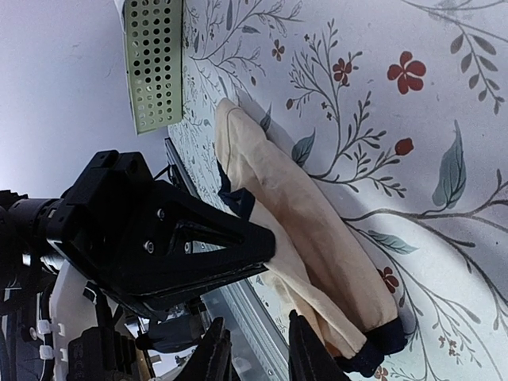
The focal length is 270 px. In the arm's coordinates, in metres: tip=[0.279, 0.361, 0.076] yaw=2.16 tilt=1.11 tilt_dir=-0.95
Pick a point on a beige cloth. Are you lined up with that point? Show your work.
Beige cloth: at (323, 271)
Spot straight below the gripper: (382, 263)
Offset right in the picture ≈ -0.026 m
Offset up in the picture ≈ -0.020 m
Picture right, in the arm's axes = (cos(yaw), sin(yaw)) = (cos(2.16), sin(2.16)) = (-0.556, 0.831)
Picture up, in the arm's axes = (-sin(yaw), cos(yaw)) = (-0.831, -0.556)
Move = offset right × picture right + offset up × picture up = -0.026 × (-0.556, 0.831) + (-0.020) × (-0.831, -0.556) = (0.031, -0.010) m
Goal = tip + move = (0.279, 0.361) + (0.031, -0.010) = (0.310, 0.351) m
Length of the move = √(0.031² + (-0.010)²) = 0.033 m
Lined up (within 0.02 m)? 0.033 ≥ 0.02, so no
